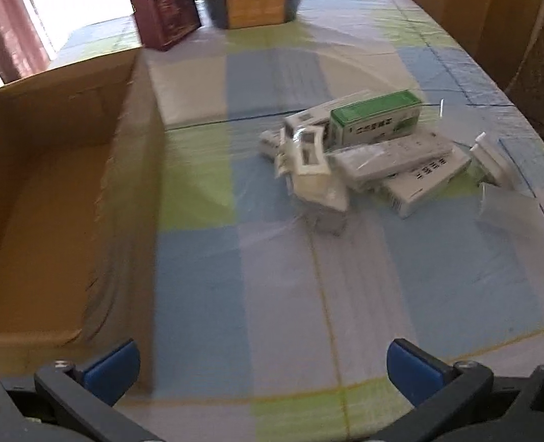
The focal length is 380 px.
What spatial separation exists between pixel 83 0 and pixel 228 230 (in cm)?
185.8

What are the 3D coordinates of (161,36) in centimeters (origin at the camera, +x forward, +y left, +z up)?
(57.7, 18.4, 31.7)

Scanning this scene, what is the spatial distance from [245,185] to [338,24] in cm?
43.6

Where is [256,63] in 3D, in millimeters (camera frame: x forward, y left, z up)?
(560, 24, 246)

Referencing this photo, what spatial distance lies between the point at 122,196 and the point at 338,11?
0.629 m

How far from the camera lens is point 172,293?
0.333 m

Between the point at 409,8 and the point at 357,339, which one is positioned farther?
the point at 409,8

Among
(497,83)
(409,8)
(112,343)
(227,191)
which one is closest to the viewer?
(112,343)

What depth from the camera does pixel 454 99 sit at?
506 millimetres

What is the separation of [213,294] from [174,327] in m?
0.046

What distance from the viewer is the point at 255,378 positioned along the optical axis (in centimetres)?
28.6

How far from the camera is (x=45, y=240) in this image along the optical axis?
37.1 cm

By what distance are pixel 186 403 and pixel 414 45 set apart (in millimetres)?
653

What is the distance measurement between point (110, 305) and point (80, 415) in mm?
168

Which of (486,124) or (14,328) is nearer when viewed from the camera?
(14,328)

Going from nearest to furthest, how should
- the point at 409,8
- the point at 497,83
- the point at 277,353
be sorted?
1. the point at 277,353
2. the point at 409,8
3. the point at 497,83

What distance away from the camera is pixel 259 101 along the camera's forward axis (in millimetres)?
501

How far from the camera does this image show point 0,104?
37.4cm

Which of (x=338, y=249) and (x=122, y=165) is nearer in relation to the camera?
(x=122, y=165)

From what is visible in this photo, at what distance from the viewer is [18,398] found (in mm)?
74

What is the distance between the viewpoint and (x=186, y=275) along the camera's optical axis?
34.5cm

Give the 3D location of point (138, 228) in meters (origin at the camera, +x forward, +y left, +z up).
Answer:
(0.304, 0.111, -0.005)

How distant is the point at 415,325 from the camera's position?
0.307 meters
